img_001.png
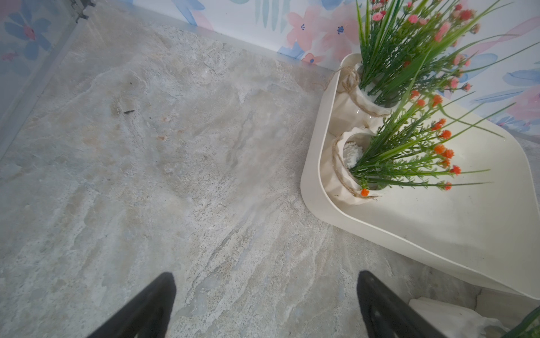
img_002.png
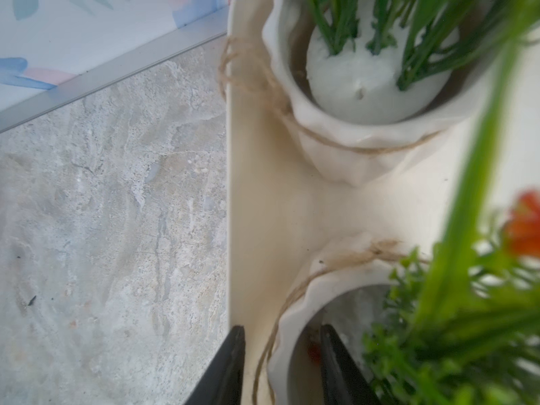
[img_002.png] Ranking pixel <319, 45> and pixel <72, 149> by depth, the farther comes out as pixel <72, 149>.
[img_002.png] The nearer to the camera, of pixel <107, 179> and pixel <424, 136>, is pixel <424, 136>.
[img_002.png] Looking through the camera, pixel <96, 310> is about 21.8 cm away.
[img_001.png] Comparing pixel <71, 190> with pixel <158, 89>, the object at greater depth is pixel <158, 89>.
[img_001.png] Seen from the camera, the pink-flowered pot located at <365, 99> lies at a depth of 25.9 cm.
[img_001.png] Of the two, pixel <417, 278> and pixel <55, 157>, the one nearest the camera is pixel <55, 157>.
